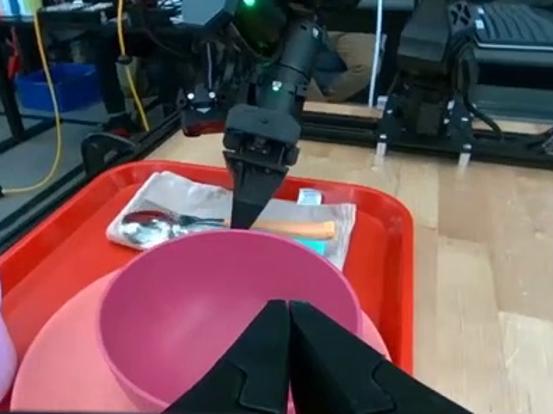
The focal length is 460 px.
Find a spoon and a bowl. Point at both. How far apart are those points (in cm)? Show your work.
Spoon: pixel (149, 226), depth ≈ 46.1 cm
Bowl: pixel (190, 292), depth ≈ 31.8 cm
Offset across the image ≈ 7.4 cm
Depth offset = 46.1 - 31.8 = 14.3 cm
Total distance = √(offset across the image² + depth offset²) = √(7.4² + 14.3²) = 16.1 cm
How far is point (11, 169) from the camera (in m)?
2.695
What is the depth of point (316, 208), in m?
0.486
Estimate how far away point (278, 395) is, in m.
0.063
